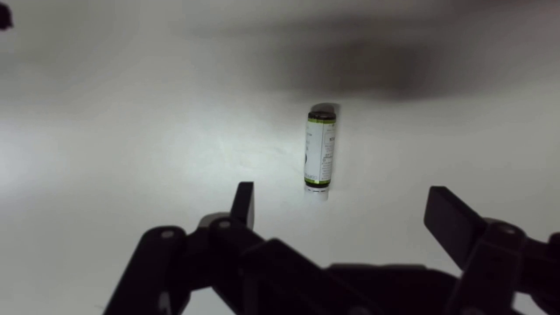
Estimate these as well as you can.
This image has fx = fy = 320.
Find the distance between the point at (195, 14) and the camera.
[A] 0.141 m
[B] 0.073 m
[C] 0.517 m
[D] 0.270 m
[D]
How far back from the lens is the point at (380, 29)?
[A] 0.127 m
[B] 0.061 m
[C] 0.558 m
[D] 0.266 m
[D]
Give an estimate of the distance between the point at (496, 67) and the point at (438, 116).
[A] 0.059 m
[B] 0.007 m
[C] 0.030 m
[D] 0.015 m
[A]
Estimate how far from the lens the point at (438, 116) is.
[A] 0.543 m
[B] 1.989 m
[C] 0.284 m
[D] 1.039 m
[C]
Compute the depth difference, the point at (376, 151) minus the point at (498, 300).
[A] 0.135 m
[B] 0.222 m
[B]
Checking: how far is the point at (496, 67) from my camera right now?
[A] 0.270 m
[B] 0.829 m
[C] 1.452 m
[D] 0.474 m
[A]
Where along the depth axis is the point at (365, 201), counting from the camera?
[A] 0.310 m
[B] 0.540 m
[A]
